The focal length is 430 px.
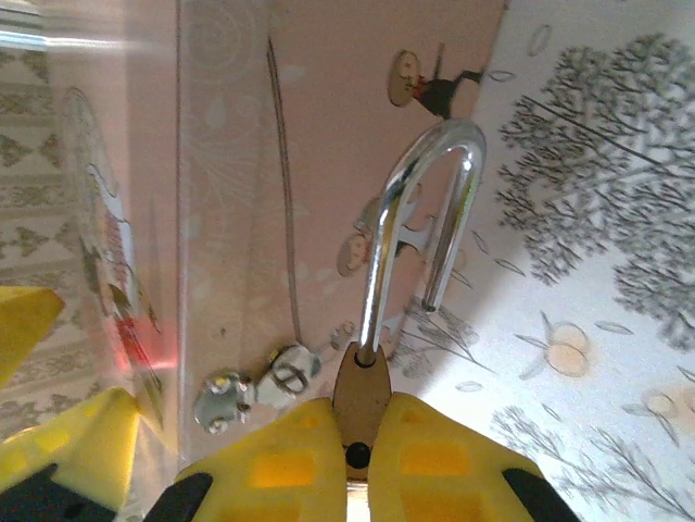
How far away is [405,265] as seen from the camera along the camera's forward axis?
0.143m

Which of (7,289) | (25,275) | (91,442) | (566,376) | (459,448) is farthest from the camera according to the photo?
(25,275)

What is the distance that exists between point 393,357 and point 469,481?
0.367 feet

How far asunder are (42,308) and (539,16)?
25.9cm

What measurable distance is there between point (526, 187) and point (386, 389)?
2.69 inches

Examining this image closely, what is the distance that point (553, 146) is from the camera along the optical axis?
0.357ft

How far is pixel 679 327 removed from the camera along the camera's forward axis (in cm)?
9.4

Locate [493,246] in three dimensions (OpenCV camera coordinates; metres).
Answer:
(0.043, -0.004, 0.128)

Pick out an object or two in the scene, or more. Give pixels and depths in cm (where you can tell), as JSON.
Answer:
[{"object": "pink box", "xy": [327, 131]}, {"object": "floral counter", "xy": [608, 360], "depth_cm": 10.7}, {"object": "silver shackle", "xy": [466, 187], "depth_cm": 10.1}, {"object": "brass padlock", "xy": [364, 381], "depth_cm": 8.9}, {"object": "small metal latch", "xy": [255, 385]}]

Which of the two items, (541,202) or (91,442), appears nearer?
(541,202)

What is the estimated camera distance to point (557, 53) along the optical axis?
0.342 ft

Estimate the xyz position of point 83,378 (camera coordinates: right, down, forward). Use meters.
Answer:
(-0.466, 0.206, 0.731)

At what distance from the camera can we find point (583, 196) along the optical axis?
0.105 metres

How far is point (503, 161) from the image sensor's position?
0.121 m

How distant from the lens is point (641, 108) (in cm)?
9.3

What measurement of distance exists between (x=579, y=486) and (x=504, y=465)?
0.077m

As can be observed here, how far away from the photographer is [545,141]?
110mm

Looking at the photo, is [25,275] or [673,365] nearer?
[673,365]
